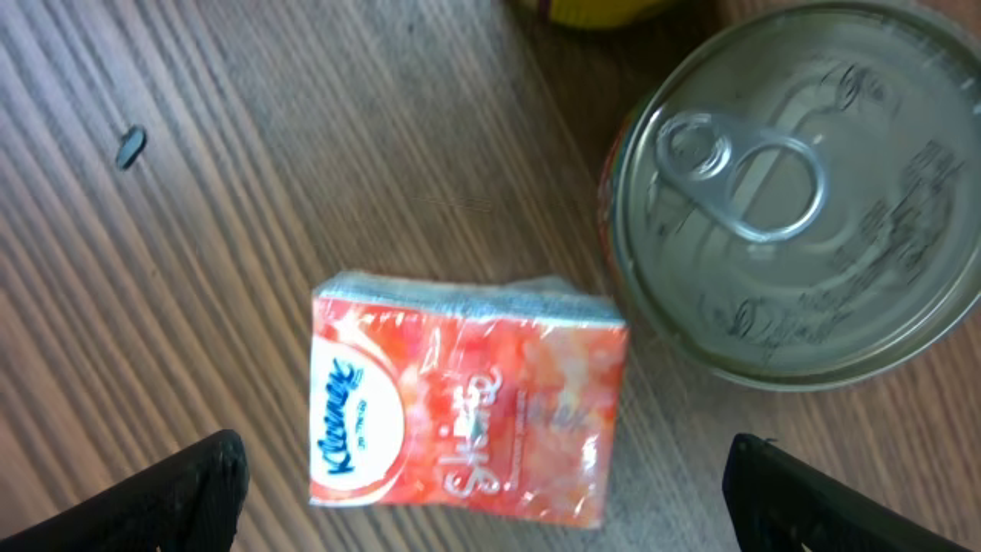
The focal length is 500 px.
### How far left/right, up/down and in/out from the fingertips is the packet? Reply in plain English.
It's 5 millimetres left, 3 millimetres up and 23 millimetres forward.

